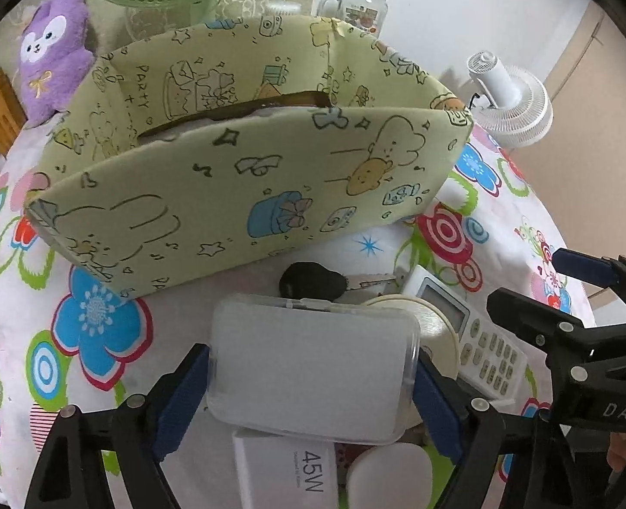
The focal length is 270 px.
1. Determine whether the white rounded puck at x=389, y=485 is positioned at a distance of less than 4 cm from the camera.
No
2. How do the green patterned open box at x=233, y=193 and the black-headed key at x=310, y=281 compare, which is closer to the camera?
green patterned open box
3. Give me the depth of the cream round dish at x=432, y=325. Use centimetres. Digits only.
12.2
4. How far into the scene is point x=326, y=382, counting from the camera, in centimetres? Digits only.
9.1
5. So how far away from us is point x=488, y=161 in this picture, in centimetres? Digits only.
26.6
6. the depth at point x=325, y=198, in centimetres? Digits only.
11.5
